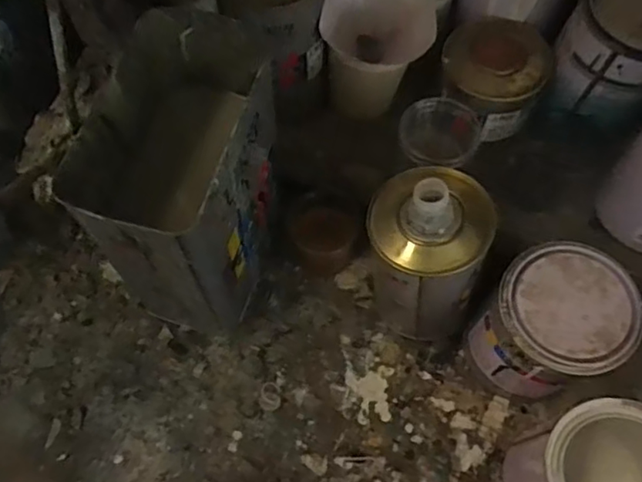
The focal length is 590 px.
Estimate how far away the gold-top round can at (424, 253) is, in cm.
53.1
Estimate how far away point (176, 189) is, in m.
0.47
